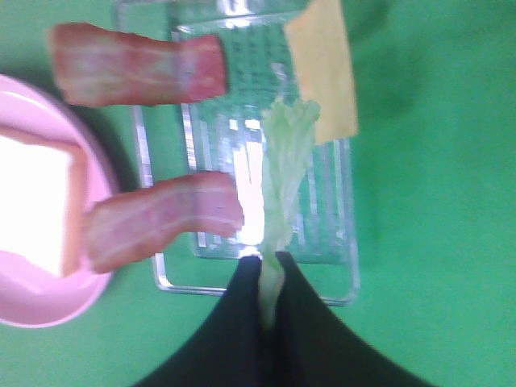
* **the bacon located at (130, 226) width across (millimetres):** 41
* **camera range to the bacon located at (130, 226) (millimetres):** 251
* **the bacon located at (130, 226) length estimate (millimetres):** 107
